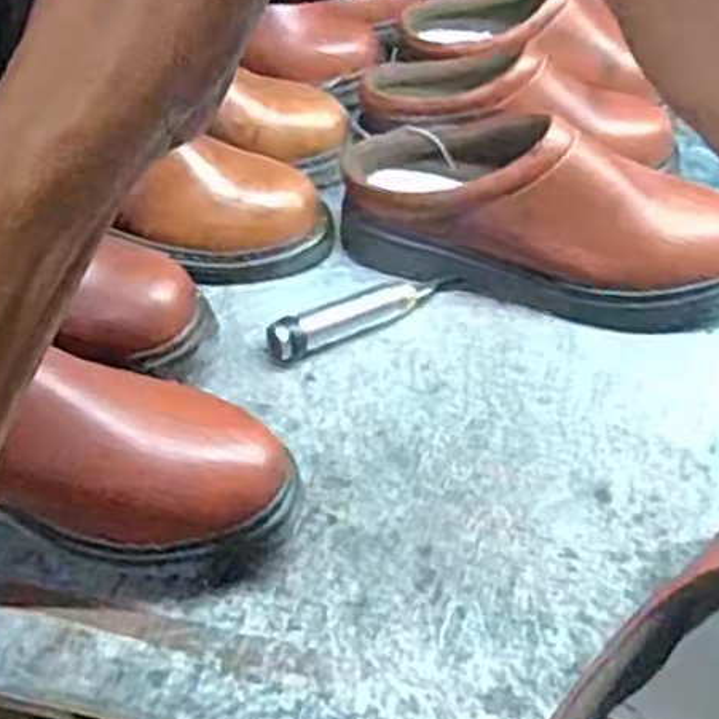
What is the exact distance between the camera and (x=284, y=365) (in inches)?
27.00

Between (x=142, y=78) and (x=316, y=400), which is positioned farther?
(x=316, y=400)

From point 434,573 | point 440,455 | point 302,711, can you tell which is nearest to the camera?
point 302,711

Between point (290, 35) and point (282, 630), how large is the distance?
50.8 cm

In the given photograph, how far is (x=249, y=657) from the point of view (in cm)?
54.2

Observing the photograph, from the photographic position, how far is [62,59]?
0.241 metres

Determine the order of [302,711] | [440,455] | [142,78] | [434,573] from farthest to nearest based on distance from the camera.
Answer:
[440,455], [434,573], [302,711], [142,78]

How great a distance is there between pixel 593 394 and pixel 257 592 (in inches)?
10.14

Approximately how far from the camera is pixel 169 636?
0.548 m

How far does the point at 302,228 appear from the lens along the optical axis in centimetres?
74.6

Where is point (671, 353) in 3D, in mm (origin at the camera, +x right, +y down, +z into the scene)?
(217, -5, 722)

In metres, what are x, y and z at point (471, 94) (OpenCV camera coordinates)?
(0.085, -0.201, 0.783)

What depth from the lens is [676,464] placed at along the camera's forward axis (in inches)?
25.34

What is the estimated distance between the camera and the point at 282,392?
668 millimetres

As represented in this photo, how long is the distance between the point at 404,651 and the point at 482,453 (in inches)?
5.62

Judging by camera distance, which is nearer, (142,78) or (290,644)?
(142,78)

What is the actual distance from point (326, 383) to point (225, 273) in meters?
0.118

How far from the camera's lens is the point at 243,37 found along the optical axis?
25.5 cm

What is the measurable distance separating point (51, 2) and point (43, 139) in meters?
0.033

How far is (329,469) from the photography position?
0.630 metres

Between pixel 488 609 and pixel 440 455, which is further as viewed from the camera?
pixel 440 455

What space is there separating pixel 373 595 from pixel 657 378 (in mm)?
259

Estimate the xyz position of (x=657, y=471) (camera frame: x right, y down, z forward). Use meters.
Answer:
(0.182, 0.068, 0.640)
